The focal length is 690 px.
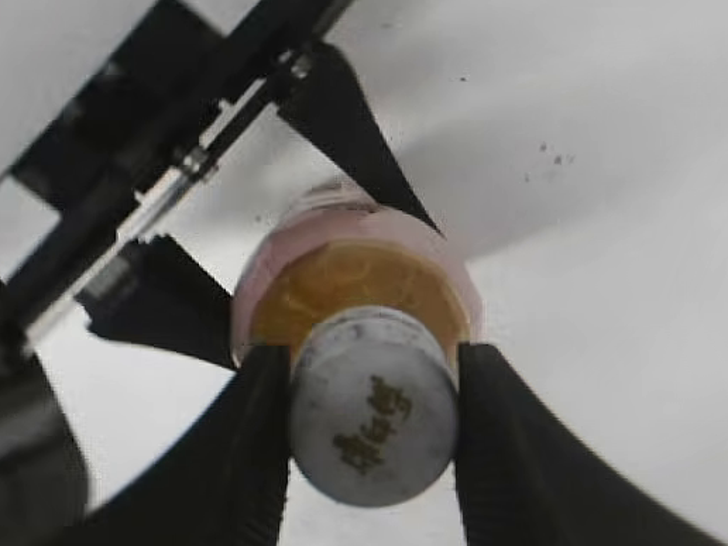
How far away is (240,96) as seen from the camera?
0.193 m

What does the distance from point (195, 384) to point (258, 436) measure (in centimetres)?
26.1

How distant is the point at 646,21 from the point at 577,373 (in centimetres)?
17.2

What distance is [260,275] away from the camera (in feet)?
0.545

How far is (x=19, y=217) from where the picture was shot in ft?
1.060

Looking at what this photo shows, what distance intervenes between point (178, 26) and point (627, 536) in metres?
0.149

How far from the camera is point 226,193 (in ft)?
1.070

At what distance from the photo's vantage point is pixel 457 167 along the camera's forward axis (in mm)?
328

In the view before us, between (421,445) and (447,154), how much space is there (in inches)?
9.04

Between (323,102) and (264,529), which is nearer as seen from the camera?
(264,529)

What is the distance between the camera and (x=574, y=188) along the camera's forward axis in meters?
0.332

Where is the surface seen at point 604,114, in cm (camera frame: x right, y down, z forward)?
(11.5, -7.5, 32.6)

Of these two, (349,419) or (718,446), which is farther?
(718,446)

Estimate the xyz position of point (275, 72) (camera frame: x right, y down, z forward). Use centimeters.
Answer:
(-2.4, -5.5, 18.9)

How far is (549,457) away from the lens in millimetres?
82

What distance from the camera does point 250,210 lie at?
328 millimetres

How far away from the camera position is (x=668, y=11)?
0.317 metres

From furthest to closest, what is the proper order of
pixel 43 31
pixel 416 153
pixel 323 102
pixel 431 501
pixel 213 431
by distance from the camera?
pixel 431 501
pixel 416 153
pixel 323 102
pixel 43 31
pixel 213 431

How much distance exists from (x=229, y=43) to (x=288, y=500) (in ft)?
0.816

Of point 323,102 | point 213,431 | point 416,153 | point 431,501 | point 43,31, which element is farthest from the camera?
point 431,501

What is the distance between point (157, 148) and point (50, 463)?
0.250 m

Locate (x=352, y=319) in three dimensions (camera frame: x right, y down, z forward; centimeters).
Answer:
(-0.2, 0.8, 12.6)
